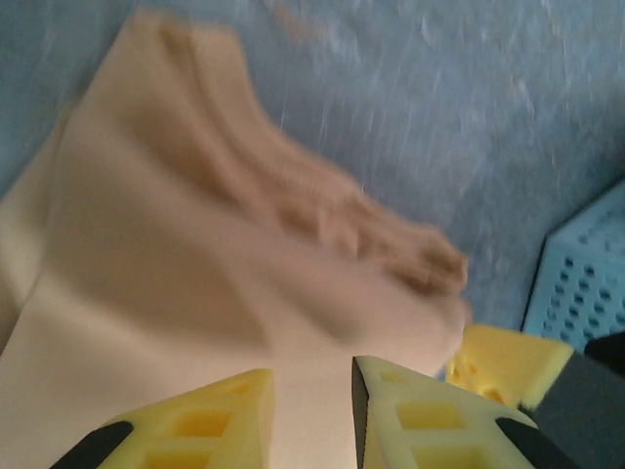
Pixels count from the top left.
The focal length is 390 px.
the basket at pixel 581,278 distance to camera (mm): 312
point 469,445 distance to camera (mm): 56
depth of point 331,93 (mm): 140
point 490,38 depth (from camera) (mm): 184
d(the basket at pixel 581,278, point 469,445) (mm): 325
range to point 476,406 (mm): 65
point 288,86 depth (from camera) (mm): 129
